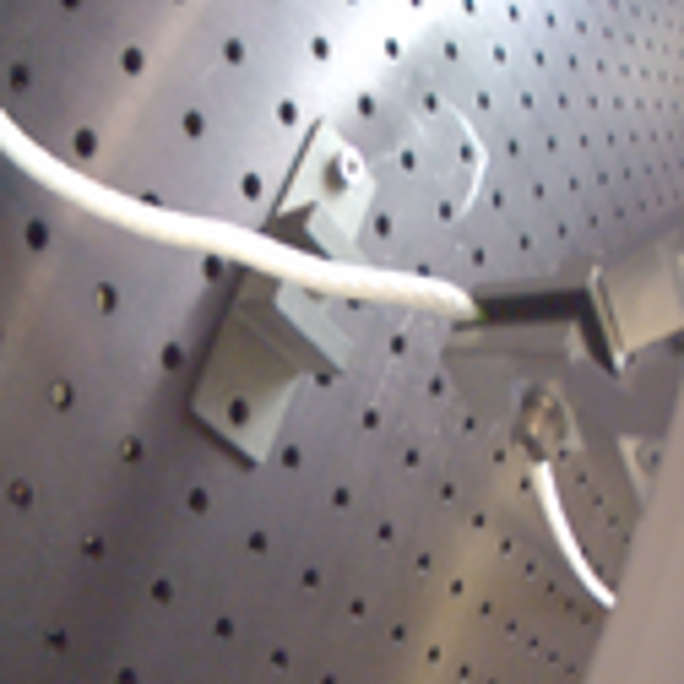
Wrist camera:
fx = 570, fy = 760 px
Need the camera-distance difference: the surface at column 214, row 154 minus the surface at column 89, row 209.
4.0 centimetres
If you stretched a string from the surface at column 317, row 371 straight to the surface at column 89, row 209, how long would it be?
7.9 centimetres
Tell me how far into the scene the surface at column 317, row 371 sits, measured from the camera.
17.8 centimetres
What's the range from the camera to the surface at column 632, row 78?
33.2 centimetres
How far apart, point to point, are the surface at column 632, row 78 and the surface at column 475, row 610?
27.4 centimetres
